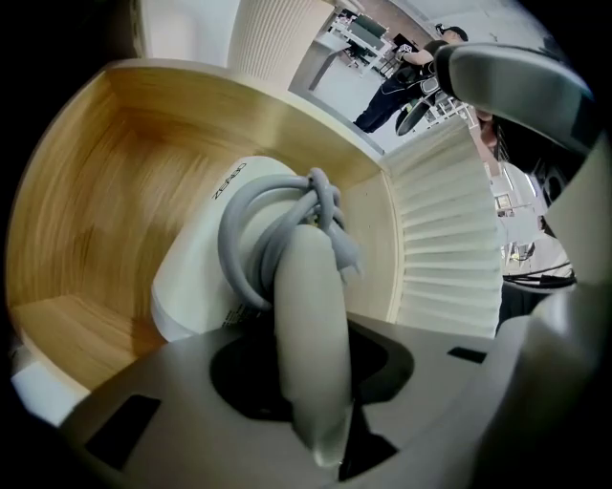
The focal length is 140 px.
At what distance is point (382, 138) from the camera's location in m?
1.626

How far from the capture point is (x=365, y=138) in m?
1.077

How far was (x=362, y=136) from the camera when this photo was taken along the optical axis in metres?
1.059
